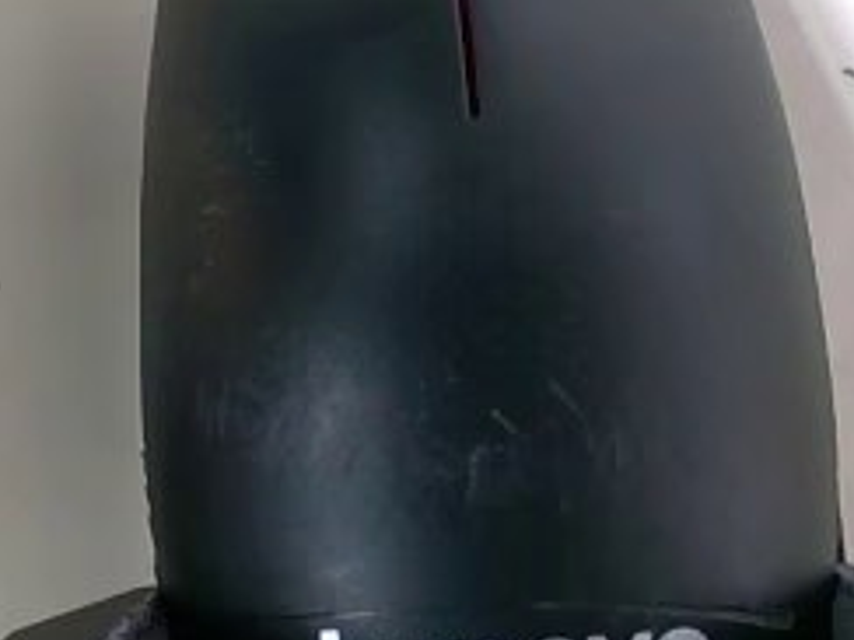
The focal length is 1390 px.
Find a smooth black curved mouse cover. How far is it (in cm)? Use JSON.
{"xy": [491, 484], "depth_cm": 9.3}
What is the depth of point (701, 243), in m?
0.10
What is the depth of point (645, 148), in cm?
10.4
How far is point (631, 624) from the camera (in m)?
0.09
